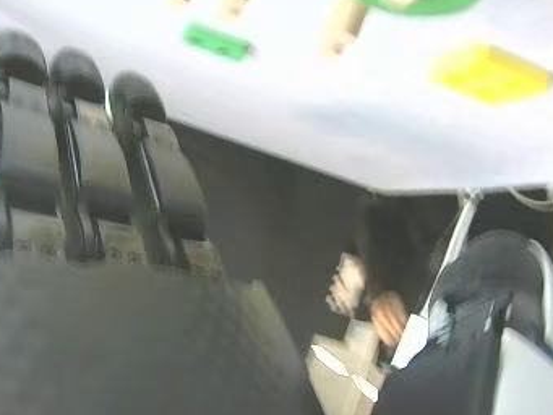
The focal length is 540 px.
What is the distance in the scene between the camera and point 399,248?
1.677 metres

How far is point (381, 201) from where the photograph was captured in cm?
167.8

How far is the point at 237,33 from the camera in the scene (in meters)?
0.371

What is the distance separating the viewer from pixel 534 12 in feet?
0.815

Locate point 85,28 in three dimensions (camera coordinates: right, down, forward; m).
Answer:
(-0.163, -0.153, 0.454)

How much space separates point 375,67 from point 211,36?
0.110m

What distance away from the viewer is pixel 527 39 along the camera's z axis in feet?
0.890

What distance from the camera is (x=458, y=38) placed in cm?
28.9

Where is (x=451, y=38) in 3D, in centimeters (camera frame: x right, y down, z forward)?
(8.6, -8.4, 29.1)

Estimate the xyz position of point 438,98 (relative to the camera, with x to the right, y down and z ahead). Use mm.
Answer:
(104, -71, 378)

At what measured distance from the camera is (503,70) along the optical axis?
292 mm

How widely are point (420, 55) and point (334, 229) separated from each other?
819mm

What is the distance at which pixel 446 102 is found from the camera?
379 mm

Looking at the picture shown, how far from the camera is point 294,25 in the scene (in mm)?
332
